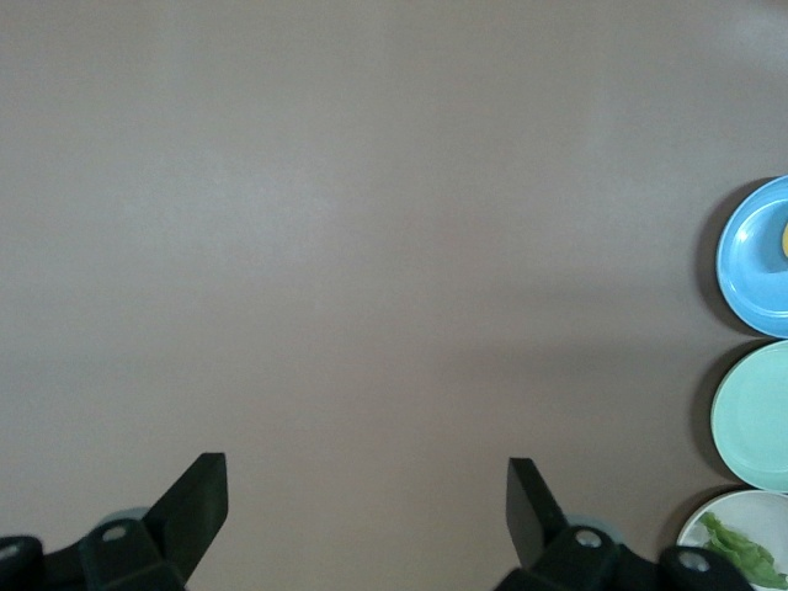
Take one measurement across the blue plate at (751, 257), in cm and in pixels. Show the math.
Actual size ≈ 15.9 cm
Opposite edges: (752, 193), (752, 326)
Size in the image = 326 - 193 = 133 px
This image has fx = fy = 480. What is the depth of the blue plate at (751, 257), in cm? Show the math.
Distance = focal length × actual size / size in the image = 480 × 15.9 / 133 = 57.4 cm
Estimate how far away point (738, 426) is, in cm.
60.2
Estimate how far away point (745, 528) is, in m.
0.614
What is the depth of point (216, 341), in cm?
60.9
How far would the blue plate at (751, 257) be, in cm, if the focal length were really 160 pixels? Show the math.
Distance = focal length × actual size / size in the image = 160 × 15.9 / 133 = 19.1 cm
